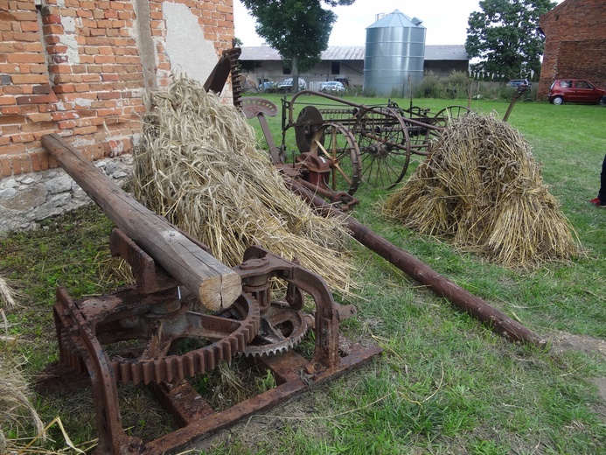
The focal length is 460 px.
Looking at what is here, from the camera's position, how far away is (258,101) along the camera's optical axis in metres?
6.64

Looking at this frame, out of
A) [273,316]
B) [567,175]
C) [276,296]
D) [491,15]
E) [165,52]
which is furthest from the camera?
[491,15]

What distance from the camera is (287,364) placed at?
2629 millimetres

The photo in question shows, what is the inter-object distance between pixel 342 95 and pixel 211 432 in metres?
28.9

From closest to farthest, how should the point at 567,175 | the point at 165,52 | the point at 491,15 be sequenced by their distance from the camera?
the point at 165,52
the point at 567,175
the point at 491,15

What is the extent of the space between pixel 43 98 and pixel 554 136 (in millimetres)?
11952

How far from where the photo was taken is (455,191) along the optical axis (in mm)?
4750

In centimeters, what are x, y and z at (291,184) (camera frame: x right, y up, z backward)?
(-12, 46, -495)

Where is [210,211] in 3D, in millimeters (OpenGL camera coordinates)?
(-703, 123, -3518)

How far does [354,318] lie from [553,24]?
2832 cm

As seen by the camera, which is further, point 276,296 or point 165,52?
point 165,52

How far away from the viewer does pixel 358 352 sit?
9.01 feet

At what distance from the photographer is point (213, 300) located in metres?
1.85

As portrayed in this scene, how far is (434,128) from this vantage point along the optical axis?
6.51m

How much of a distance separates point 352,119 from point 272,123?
21.8 ft

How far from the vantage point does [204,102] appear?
4.39m

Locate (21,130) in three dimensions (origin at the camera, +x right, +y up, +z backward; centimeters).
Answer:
(-246, 84, -405)

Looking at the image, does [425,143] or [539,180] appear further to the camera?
[425,143]

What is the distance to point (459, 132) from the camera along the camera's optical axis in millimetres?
4812

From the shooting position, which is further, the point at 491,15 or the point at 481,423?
the point at 491,15

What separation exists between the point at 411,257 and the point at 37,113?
350 centimetres

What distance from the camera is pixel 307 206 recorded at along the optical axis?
14.5 feet

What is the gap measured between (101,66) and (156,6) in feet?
3.23
